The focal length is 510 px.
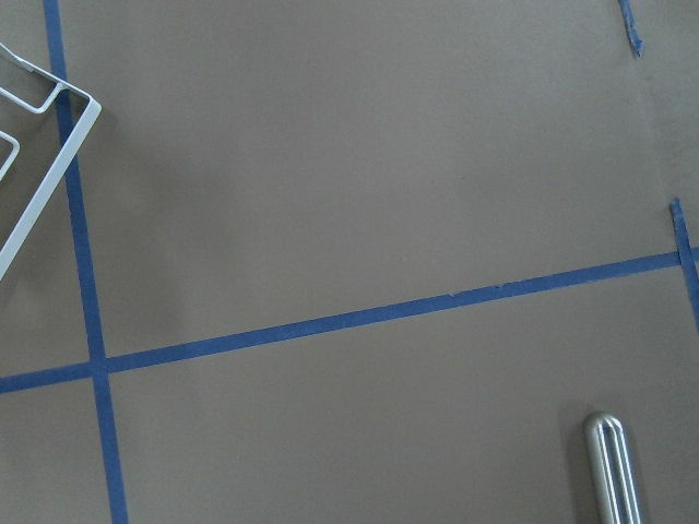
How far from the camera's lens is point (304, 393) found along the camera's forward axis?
0.328 m

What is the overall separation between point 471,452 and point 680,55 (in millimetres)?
320

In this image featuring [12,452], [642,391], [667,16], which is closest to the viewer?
[12,452]

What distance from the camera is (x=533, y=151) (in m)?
0.353

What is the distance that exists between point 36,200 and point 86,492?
18.9 cm

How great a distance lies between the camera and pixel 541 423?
333 millimetres

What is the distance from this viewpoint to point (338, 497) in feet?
1.058

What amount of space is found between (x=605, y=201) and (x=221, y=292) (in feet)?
0.882

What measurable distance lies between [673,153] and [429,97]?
177 mm

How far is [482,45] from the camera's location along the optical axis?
1.179 ft

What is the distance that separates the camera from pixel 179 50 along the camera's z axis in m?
0.349

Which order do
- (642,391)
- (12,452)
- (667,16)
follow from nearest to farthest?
(12,452) < (642,391) < (667,16)

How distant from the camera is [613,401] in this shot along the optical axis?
0.337 meters

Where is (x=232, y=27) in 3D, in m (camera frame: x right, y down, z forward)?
(-0.082, -0.165, 0.352)

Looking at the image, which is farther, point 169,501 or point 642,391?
point 642,391

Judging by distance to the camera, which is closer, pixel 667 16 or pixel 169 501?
pixel 169 501

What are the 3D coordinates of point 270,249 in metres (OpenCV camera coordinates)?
(-0.053, -0.010, 0.337)

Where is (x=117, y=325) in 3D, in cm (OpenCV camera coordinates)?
(-15.0, 3.9, 32.8)

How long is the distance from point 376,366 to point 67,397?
19.8 cm

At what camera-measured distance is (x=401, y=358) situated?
33.4cm

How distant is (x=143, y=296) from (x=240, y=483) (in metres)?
0.135

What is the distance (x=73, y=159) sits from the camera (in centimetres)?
33.8

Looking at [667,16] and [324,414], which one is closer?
[324,414]
